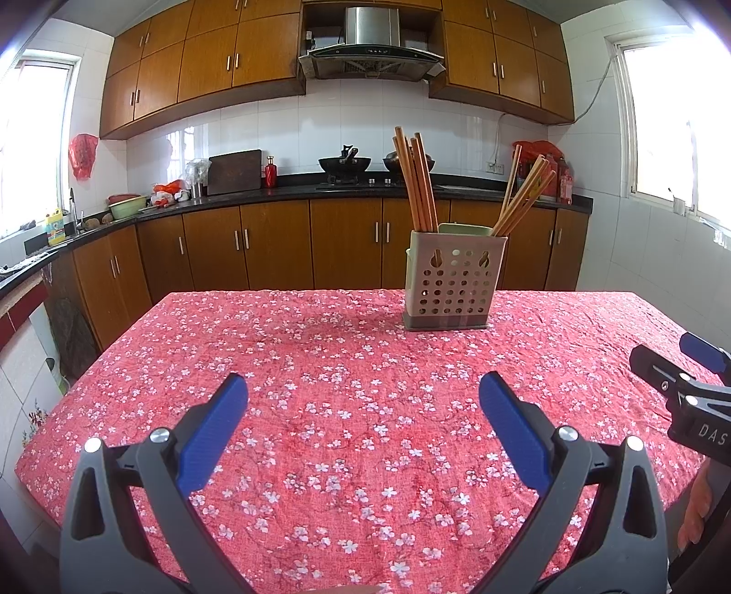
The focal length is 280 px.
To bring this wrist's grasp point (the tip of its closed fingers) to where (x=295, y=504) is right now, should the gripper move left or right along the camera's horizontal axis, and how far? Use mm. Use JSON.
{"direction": "left", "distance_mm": 51}

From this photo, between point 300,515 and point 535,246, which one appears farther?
point 535,246

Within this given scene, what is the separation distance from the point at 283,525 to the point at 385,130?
2097 mm

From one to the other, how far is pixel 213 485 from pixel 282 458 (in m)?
0.067

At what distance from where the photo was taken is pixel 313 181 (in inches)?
71.96

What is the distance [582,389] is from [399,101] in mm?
2066

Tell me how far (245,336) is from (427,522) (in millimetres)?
332

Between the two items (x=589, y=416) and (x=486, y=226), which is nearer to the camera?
(x=589, y=416)

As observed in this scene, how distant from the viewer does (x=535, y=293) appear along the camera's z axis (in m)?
0.534

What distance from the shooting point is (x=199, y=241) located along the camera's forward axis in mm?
1385

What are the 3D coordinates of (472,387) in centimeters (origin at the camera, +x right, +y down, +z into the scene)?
(12.0, 9.9, 28.5)

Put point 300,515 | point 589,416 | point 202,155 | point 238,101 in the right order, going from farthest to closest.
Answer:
point 202,155 → point 238,101 → point 589,416 → point 300,515

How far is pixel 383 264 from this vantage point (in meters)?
1.554

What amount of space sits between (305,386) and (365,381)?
0.216 ft

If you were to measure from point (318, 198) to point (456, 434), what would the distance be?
1.348m

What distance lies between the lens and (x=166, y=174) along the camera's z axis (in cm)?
166.8

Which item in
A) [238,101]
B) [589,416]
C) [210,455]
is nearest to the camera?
[210,455]

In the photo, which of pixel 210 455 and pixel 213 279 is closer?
pixel 210 455

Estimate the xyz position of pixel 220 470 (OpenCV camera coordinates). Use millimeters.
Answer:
(-121, 146, 181)

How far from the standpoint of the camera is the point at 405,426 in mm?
242

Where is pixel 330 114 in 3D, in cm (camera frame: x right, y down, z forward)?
(-23.9, -129.4, 165.6)

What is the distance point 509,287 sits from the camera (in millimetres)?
1690

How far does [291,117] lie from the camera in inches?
64.46

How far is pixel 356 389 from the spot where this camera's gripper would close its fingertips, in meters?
0.171

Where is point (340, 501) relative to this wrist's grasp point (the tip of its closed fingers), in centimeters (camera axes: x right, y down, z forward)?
(-1.8, 11.7, 3.8)

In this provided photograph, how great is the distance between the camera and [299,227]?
1.423 m

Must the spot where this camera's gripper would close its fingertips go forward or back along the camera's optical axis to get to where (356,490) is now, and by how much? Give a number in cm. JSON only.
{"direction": "forward", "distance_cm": 4.9}
